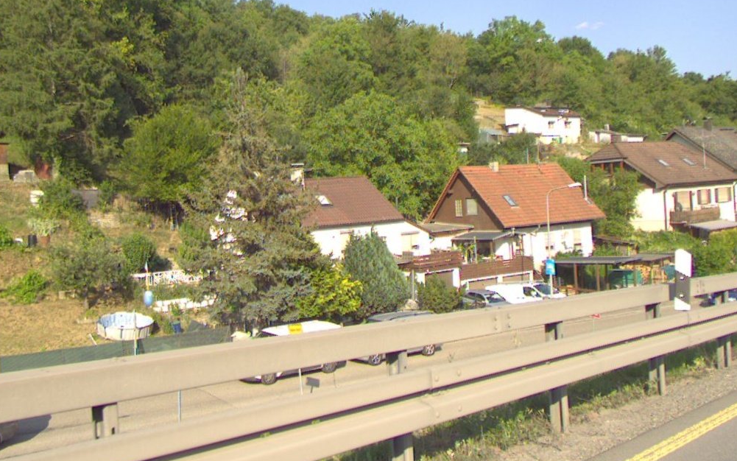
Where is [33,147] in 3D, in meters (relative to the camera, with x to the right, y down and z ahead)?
(-25.75, -6.16, 52.96)

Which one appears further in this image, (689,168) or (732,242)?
(689,168)

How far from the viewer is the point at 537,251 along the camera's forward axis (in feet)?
188

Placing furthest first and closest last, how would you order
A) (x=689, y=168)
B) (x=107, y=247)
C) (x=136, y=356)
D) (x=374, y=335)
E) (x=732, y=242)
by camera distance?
(x=689, y=168) → (x=732, y=242) → (x=107, y=247) → (x=374, y=335) → (x=136, y=356)

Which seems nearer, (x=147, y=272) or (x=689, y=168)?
(x=147, y=272)

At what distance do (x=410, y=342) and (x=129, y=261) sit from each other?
1794cm

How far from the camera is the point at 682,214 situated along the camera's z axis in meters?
65.2

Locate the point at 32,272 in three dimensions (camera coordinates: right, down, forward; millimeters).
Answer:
(-18800, 2350, 38651)

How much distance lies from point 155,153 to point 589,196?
111 ft

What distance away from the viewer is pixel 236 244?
1292 inches

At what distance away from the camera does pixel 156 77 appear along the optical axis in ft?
229

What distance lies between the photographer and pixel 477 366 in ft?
107

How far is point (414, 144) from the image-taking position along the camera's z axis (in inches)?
2391

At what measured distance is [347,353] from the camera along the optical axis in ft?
105

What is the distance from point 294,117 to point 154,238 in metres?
26.2

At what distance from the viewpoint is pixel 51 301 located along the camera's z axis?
1505 inches

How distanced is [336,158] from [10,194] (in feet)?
87.6

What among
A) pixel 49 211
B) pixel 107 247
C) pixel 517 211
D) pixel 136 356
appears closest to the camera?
pixel 136 356

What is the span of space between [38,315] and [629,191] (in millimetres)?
45494

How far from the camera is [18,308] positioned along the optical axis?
36549 millimetres

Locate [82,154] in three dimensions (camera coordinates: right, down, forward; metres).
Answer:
(-20.74, -5.34, 50.49)

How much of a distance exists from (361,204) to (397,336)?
16224mm

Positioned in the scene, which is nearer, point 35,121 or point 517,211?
point 35,121
